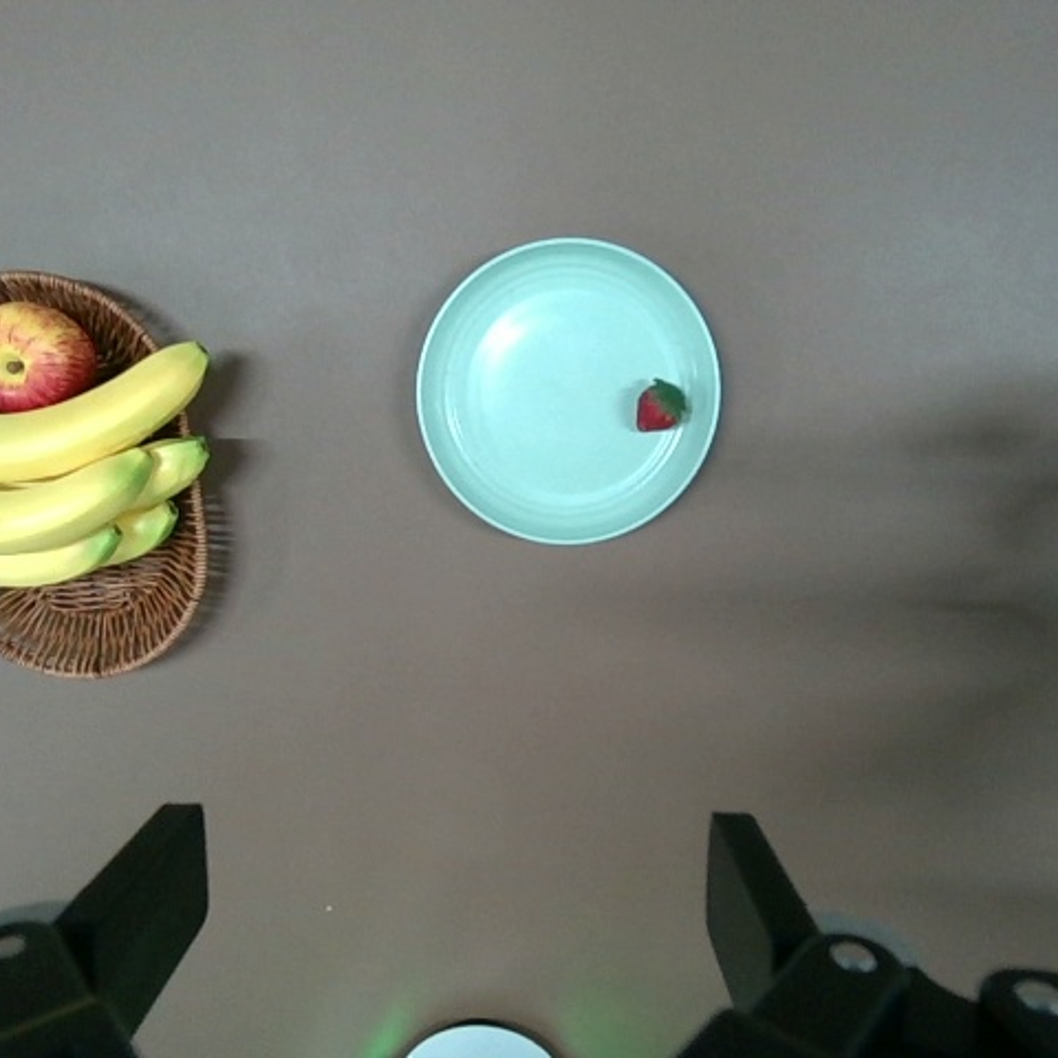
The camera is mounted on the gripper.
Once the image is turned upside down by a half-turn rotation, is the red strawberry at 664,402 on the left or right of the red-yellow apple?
left
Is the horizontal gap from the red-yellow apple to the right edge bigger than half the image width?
yes
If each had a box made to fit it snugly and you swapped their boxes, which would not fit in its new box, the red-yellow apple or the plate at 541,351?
the plate
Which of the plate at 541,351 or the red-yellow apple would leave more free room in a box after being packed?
the red-yellow apple
